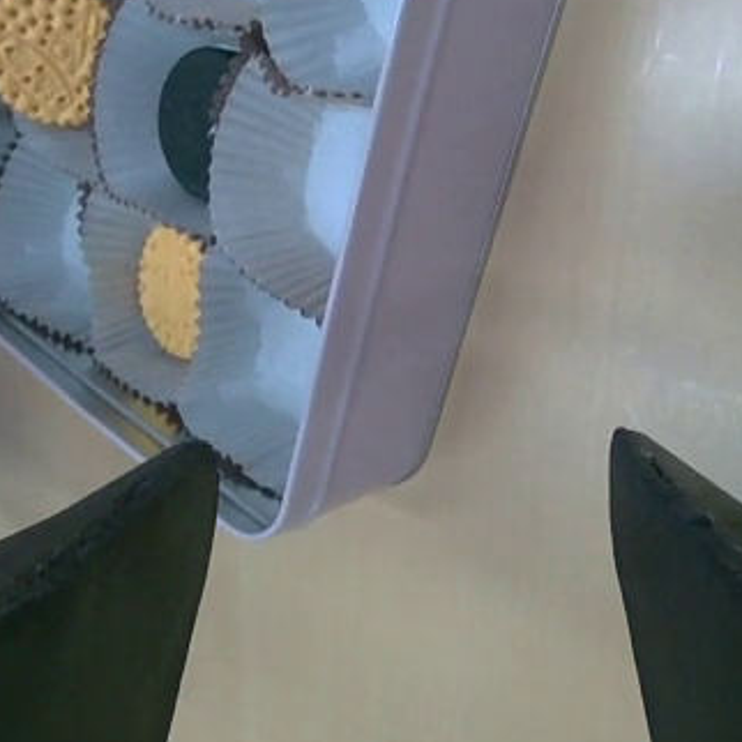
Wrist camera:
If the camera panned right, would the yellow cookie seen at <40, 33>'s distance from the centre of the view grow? yes
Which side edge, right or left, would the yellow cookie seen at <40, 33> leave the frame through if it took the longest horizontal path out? right
